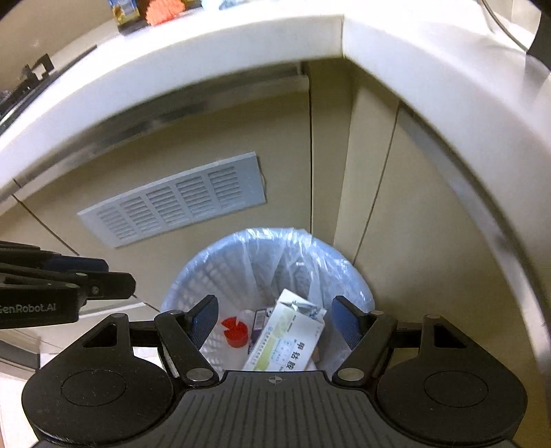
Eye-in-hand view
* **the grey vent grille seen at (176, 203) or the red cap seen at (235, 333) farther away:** The red cap
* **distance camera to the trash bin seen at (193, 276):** 312 mm
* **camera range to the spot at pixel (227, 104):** 199 mm
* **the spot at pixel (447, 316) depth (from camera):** 157 mm
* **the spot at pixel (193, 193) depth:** 278 mm
